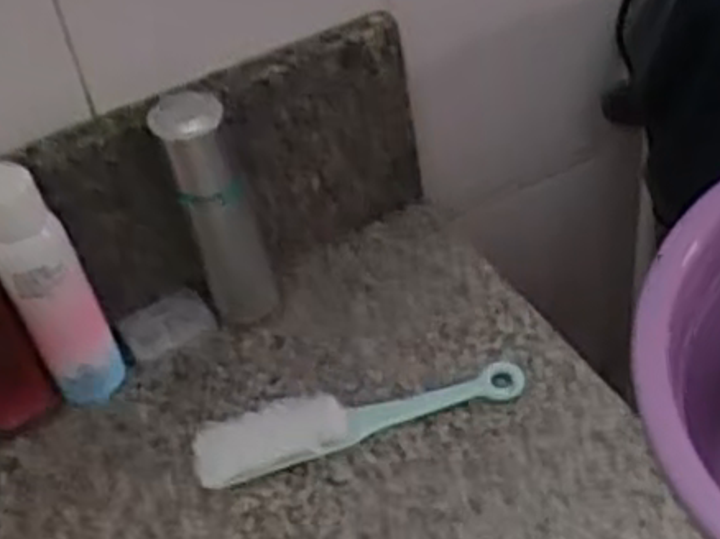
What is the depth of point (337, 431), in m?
0.694
